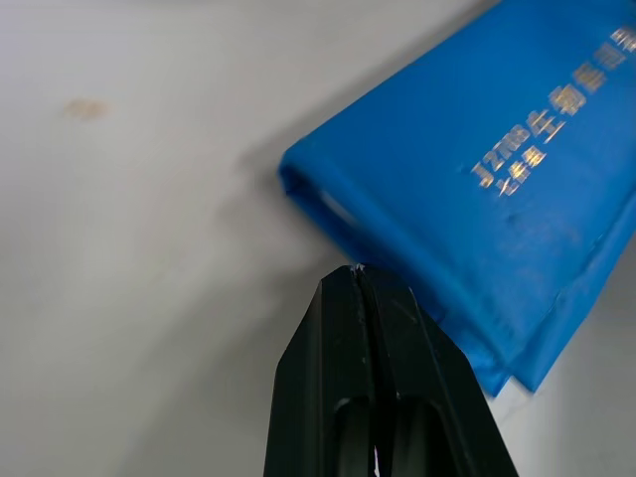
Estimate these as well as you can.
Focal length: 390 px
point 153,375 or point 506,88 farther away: Point 506,88
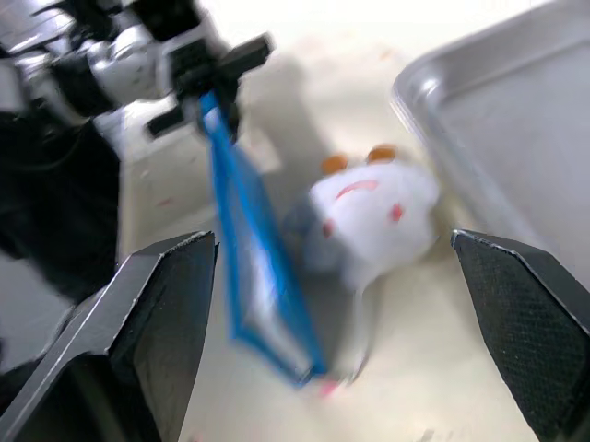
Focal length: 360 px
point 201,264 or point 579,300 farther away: Point 201,264
